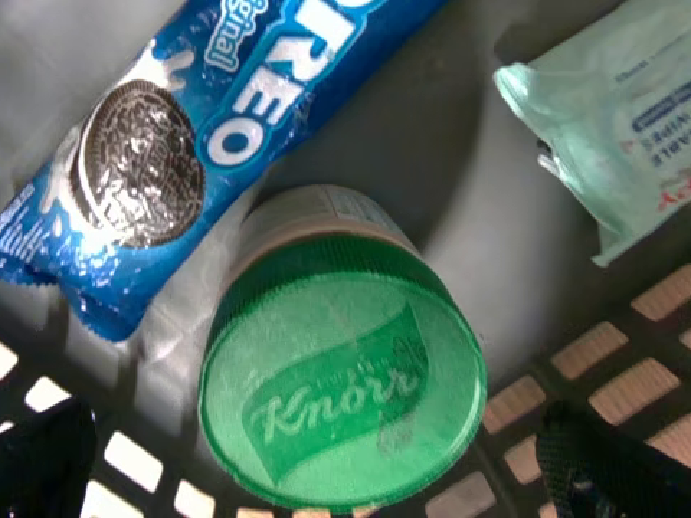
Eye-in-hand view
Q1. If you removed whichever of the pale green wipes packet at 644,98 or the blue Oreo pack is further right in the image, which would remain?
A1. the blue Oreo pack

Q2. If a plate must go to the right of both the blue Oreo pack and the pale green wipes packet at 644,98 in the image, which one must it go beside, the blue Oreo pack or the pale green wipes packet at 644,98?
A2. the pale green wipes packet

